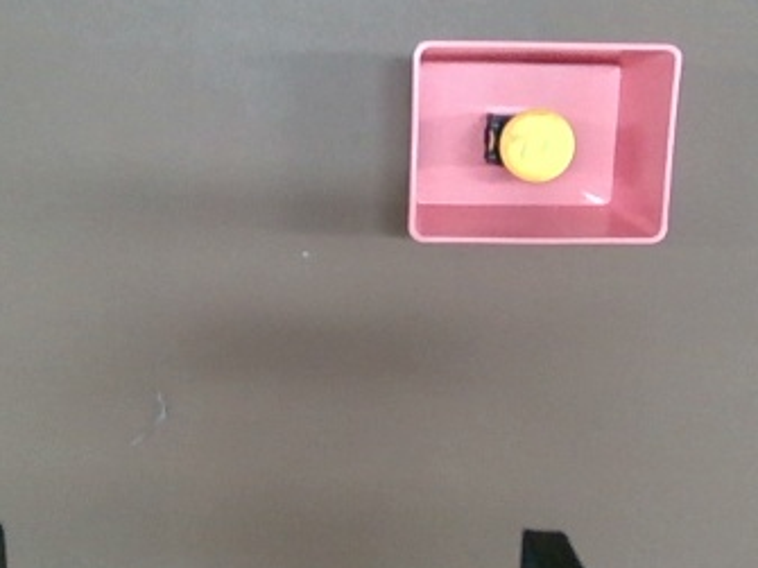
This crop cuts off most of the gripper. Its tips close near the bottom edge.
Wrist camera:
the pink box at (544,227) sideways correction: 0.14 meters right
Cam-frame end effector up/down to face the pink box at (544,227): up
